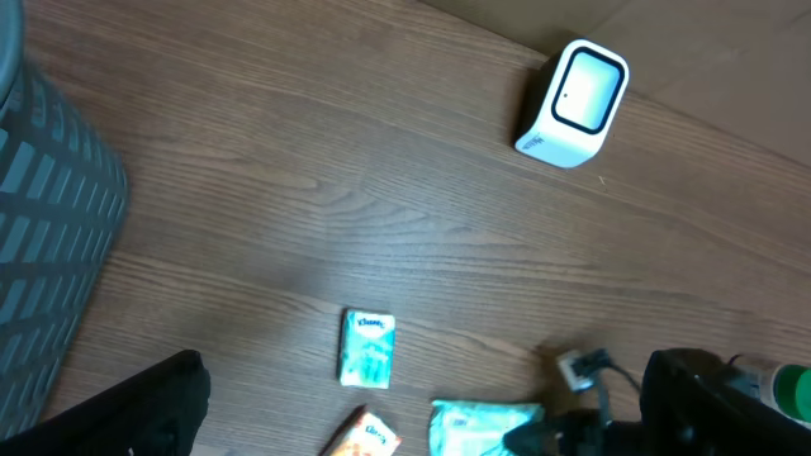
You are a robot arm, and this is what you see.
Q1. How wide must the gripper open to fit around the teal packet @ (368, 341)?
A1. about 2.1 inches

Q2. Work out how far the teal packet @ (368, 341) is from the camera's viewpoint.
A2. about 16.5 inches

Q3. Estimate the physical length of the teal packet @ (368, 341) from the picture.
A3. about 2.9 inches

